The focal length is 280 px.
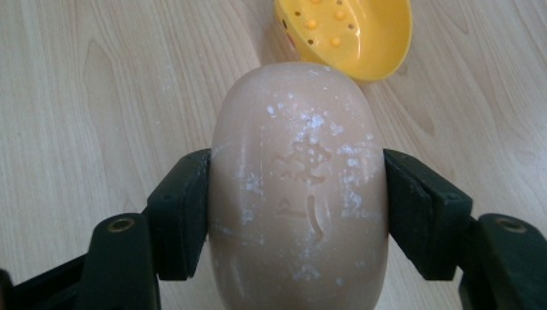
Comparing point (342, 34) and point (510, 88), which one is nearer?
point (342, 34)

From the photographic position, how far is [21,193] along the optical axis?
19.2cm

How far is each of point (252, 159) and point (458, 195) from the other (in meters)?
0.050

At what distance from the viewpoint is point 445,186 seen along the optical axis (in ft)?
0.229

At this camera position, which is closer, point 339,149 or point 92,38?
point 339,149

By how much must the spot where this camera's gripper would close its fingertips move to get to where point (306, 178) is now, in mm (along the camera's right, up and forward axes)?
(-1, 1, -44)

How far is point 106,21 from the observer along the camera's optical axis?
22.0cm

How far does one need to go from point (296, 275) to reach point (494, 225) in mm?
46

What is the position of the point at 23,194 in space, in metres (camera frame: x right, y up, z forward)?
(-0.172, -0.027, 0.192)

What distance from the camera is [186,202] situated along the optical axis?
0.218 ft

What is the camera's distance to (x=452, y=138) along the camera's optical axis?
0.206 meters

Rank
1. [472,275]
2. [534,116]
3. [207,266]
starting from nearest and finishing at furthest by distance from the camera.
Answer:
[472,275] → [207,266] → [534,116]

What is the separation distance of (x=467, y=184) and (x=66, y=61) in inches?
12.24

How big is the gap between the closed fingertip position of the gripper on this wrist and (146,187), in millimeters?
127

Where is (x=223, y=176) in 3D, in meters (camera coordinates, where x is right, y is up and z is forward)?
(-0.013, -0.006, 0.074)

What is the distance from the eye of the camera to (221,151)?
0.076 metres

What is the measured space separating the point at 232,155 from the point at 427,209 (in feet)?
0.164

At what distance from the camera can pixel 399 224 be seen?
7.9cm

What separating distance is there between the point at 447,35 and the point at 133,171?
0.262 meters

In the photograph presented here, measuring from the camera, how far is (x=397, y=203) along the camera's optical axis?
79mm

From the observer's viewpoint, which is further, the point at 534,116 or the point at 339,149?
the point at 534,116

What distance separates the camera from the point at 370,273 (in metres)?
0.072

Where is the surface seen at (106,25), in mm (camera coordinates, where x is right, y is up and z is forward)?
(-131, 102, 219)

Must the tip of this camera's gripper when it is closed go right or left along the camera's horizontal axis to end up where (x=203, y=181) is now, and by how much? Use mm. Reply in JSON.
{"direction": "left", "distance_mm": 28}

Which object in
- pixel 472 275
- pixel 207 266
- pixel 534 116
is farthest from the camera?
pixel 534 116

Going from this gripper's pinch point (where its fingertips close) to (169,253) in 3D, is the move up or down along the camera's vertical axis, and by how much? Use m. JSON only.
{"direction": "down", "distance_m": 0.017}

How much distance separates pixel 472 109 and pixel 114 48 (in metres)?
0.278
